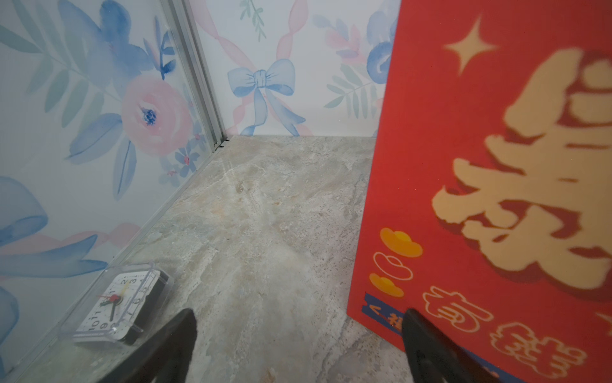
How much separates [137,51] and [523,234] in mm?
467

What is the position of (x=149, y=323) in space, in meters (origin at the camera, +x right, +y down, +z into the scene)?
(-0.130, 0.102, 0.184)

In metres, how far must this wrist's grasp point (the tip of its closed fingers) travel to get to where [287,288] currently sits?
0.117

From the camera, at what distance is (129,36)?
31.3 cm

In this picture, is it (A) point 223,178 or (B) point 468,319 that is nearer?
(B) point 468,319

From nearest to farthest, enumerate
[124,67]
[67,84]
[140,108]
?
1. [67,84]
2. [124,67]
3. [140,108]

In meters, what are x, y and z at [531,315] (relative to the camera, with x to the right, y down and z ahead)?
(0.096, 0.046, 0.089)

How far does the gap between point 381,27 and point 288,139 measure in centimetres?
23.7

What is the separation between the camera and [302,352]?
16.6 cm

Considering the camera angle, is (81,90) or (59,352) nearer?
(59,352)

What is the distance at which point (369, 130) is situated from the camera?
0.452 meters

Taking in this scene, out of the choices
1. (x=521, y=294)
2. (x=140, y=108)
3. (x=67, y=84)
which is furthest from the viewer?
(x=140, y=108)

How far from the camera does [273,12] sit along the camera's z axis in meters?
0.371

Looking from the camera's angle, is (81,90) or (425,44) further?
(81,90)

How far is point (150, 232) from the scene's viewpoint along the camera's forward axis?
0.891 ft

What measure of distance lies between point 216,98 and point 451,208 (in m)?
0.506

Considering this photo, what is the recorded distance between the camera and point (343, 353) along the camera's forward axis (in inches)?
6.45

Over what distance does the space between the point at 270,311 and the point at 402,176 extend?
159mm

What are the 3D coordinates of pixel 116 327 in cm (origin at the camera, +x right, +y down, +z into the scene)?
(-14.0, 9.3, 16.1)

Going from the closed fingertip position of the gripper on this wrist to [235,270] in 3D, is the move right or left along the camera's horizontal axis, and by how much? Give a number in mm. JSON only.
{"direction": "left", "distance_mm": 68}

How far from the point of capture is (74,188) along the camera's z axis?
255 mm

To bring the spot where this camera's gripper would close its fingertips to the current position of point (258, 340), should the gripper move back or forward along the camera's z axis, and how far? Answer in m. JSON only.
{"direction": "forward", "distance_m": 0.080}

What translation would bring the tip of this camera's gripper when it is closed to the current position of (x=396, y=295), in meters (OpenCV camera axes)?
(0.060, 0.008, 0.041)

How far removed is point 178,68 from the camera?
1.332 ft

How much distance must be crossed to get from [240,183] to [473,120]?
0.308 meters

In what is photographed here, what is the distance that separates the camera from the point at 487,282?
9.3 centimetres

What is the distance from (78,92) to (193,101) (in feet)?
0.683
